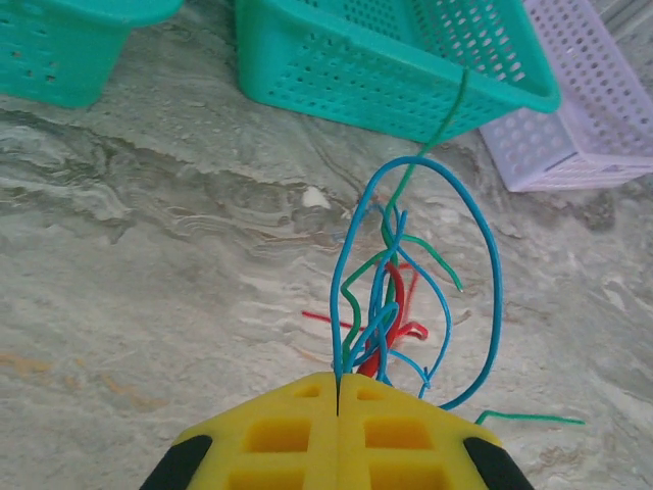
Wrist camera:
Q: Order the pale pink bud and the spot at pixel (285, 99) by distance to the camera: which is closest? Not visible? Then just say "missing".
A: missing
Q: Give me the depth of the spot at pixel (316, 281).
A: 264 millimeters
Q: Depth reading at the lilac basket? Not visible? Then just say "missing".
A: 359 millimeters
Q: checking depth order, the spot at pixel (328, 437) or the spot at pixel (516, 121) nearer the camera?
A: The spot at pixel (328, 437)
